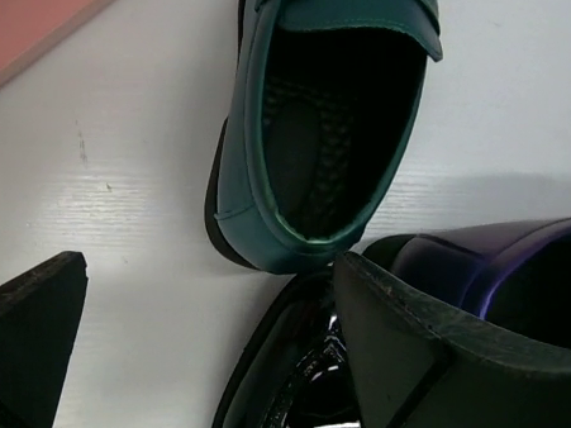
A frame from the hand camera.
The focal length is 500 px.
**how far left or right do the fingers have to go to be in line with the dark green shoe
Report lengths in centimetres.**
right 5.6

